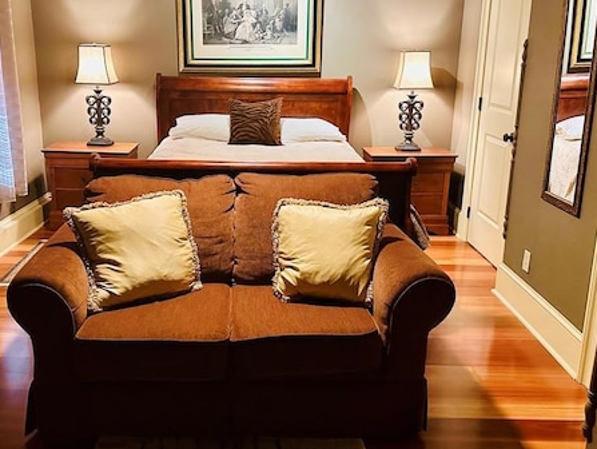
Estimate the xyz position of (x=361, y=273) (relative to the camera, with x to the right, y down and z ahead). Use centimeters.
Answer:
(24, 18, 238)

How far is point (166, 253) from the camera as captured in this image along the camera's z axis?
7.80 ft

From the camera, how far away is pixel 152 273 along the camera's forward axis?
2327 millimetres

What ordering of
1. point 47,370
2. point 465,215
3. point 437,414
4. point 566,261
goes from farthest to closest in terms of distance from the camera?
point 465,215, point 566,261, point 437,414, point 47,370

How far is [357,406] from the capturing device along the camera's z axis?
228cm

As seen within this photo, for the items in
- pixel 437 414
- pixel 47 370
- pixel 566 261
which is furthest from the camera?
pixel 566 261

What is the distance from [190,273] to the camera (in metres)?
2.45

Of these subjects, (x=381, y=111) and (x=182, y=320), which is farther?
(x=381, y=111)

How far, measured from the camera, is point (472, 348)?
314 centimetres

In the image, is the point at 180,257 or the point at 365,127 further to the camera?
the point at 365,127

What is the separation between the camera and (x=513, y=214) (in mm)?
3620

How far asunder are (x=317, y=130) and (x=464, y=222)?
1.34m

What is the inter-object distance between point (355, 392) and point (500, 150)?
2552mm

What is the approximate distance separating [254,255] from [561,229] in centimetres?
153

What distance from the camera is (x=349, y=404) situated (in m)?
2.27

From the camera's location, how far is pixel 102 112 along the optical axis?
4.94 meters

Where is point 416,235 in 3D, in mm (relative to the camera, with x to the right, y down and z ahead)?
(542, 52, 2919)

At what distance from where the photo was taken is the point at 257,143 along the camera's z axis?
4569mm

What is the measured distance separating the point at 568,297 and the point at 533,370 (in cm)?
38

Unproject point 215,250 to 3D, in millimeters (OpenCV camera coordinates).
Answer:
(-349, 109, 2579)

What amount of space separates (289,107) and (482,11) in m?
1.59

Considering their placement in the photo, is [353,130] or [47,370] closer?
[47,370]

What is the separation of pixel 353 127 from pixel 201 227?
9.44 feet
